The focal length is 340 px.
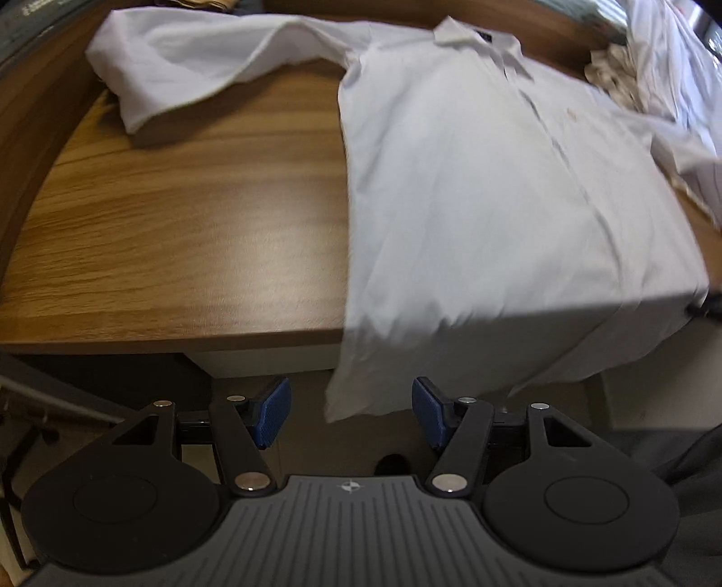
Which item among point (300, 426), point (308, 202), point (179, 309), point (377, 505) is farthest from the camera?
point (300, 426)

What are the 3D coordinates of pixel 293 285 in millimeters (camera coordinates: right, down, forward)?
(-35, -11, 196)

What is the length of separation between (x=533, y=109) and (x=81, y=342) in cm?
53.9

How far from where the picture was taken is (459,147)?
10.76 inches

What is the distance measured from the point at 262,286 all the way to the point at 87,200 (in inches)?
7.24

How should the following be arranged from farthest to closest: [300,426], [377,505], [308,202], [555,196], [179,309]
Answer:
[300,426] > [555,196] > [308,202] > [179,309] > [377,505]

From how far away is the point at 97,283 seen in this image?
0.178 meters

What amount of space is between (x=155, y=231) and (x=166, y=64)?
18.4 cm

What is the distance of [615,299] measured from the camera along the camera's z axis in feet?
0.722

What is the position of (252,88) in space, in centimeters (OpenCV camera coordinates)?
(-10.4, -22.1, 28.5)

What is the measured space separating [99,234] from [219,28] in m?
0.247

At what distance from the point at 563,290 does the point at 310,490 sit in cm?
23.6

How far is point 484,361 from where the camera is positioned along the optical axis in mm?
241

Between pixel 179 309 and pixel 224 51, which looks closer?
pixel 179 309

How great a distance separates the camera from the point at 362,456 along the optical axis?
790 millimetres

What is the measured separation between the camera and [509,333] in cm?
21.9

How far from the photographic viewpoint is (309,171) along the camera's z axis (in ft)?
0.781

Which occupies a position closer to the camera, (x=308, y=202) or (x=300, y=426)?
(x=308, y=202)

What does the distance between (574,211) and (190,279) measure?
12.89 inches

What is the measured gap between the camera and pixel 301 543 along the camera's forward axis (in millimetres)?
43

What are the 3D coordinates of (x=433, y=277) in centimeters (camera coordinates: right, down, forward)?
(5.0, -1.6, 20.8)

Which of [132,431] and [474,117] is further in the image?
[474,117]

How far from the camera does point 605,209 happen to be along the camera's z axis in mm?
281
